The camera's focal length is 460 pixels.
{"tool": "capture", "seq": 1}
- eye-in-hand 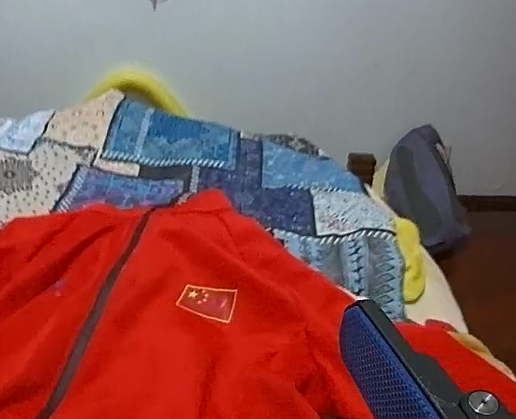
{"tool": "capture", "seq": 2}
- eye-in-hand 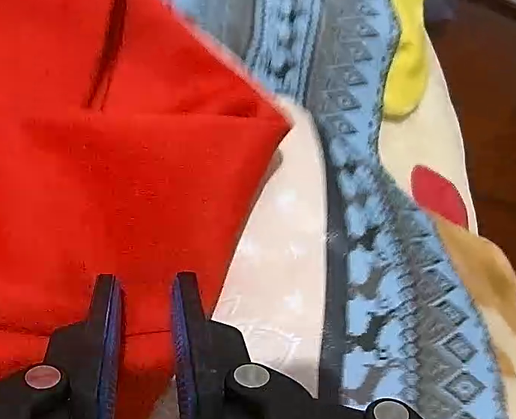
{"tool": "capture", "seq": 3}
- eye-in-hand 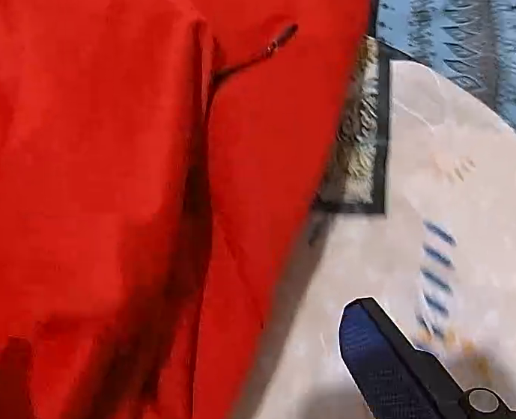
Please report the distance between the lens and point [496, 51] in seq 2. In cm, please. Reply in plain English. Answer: Approximately 144.3 centimetres.
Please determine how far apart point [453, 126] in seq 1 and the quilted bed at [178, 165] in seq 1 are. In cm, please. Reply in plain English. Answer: Estimated: 139.8 centimetres.
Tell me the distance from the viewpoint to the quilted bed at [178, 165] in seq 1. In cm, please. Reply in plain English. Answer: 85.1 centimetres from the camera.
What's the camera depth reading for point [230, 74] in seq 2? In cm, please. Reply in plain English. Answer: It's 15.3 centimetres away.
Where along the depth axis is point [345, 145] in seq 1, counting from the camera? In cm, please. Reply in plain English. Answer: The depth is 180.6 centimetres.
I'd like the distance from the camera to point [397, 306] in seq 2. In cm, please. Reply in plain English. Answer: The depth is 14.7 centimetres.
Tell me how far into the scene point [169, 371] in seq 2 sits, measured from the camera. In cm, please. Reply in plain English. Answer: I'd estimate 11.6 centimetres.
